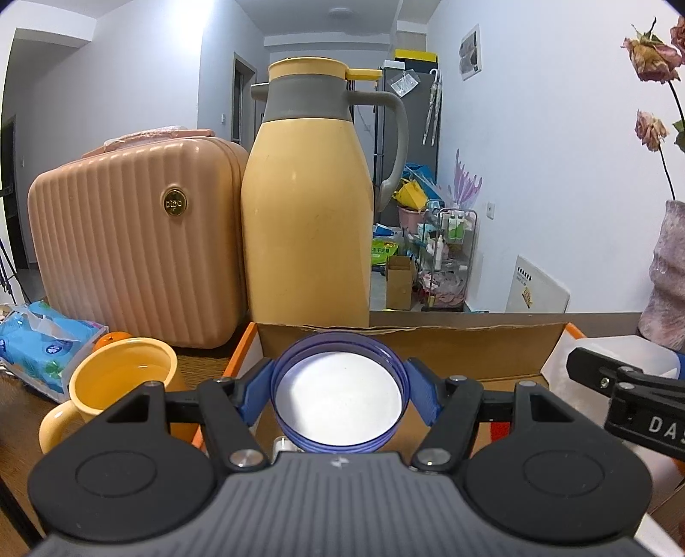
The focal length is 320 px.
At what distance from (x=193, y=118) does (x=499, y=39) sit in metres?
2.205

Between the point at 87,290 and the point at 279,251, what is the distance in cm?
25.3

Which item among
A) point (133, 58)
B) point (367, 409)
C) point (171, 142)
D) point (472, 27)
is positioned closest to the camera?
point (367, 409)

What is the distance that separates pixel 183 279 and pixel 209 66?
2.751 metres

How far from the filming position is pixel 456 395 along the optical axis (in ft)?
0.305

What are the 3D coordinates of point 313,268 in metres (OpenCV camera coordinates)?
(-0.026, -0.017, 0.300)

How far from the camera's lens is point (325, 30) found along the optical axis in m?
3.229

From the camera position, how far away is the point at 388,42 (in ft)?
10.918

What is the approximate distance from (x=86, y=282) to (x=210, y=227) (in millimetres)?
189

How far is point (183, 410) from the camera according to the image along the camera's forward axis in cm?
8.9

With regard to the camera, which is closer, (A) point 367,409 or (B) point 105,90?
(A) point 367,409

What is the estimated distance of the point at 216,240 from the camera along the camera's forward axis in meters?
0.288

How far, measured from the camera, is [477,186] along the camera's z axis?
1.771 m

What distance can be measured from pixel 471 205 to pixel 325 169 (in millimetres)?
1858

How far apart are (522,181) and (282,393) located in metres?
1.487

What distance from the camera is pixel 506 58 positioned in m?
1.161

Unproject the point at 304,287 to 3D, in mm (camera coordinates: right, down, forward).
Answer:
(-36, 1, 305)

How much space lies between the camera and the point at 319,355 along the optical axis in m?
0.159

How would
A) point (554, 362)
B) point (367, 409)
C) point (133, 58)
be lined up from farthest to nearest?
point (133, 58) > point (554, 362) > point (367, 409)

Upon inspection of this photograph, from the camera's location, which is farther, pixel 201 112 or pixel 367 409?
pixel 201 112

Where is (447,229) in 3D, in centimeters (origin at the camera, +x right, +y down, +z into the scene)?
(61.6, -32.8, 176.9)

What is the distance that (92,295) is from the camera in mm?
300

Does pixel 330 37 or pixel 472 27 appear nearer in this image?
pixel 472 27
